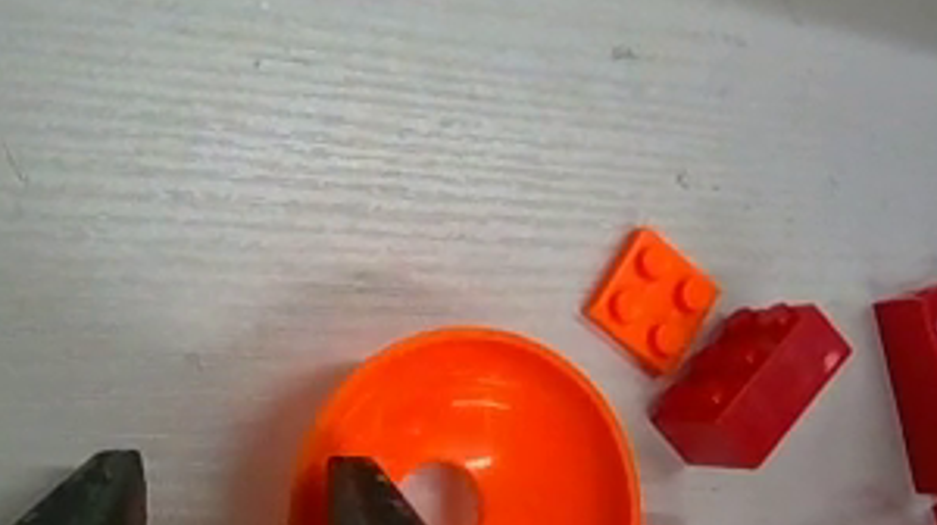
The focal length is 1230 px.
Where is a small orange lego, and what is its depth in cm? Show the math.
Pixel: (654, 301)
Opposite edges: (614, 268), (692, 335)
Apparent span = √((692 - 614)² + (335 - 268)²) = 103 px
Real span ≈ 1.5 cm
Distance = focal length × real span / apparent span = 1230 × 1.5 / 103 = 17.9 cm
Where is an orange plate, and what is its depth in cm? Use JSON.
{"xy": [482, 401], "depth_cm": 16.3}
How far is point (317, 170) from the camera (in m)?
0.17
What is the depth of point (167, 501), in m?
0.16
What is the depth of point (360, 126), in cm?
16.9
